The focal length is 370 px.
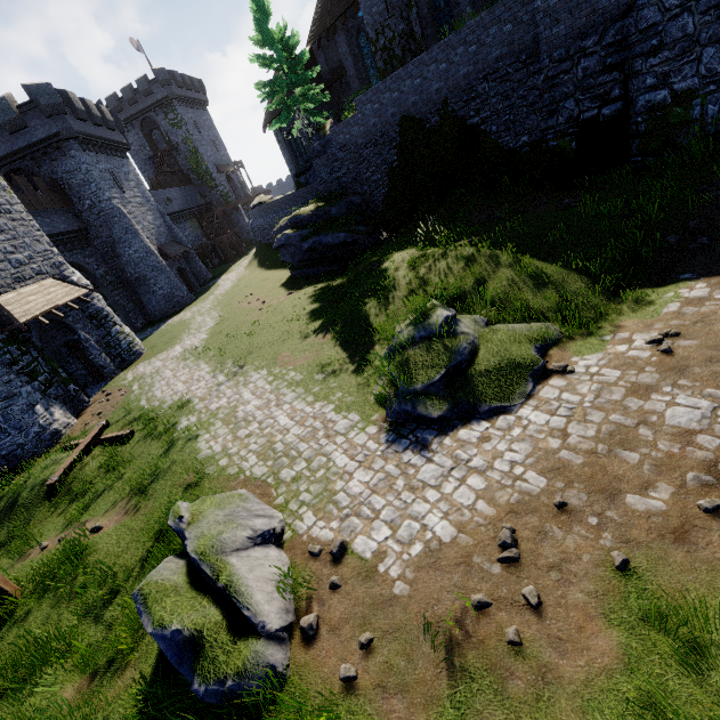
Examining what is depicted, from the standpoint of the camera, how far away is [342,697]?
4149 mm

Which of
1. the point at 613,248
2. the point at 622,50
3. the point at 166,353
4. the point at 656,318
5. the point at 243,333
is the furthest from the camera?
the point at 166,353

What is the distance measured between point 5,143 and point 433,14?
29.6 metres

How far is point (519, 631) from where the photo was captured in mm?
4147

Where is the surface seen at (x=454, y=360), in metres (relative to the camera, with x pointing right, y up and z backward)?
(2.03, 0.00, -7.85)

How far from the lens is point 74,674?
555 centimetres

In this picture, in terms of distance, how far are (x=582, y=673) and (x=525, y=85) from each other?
17.2 metres

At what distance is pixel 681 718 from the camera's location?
312 cm

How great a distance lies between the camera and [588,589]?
14.0 feet

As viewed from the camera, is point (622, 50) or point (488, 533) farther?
point (622, 50)

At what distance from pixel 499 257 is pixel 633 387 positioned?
6.41m

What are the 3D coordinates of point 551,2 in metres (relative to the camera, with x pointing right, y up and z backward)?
(6.27, 11.68, -12.00)

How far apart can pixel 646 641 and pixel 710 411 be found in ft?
11.5

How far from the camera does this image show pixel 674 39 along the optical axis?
10.1 m

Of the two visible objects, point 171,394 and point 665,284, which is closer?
point 665,284

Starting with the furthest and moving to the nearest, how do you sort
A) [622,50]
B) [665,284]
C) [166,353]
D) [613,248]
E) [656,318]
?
1. [166,353]
2. [622,50]
3. [613,248]
4. [665,284]
5. [656,318]

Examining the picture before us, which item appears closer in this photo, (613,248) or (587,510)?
(587,510)

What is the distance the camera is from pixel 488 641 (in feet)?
13.7

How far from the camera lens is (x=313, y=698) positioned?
428 centimetres

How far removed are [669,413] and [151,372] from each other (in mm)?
20052

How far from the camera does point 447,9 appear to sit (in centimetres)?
1843

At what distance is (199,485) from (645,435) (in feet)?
29.1

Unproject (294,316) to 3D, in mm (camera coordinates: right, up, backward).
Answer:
(-3133, 2085, -17583)
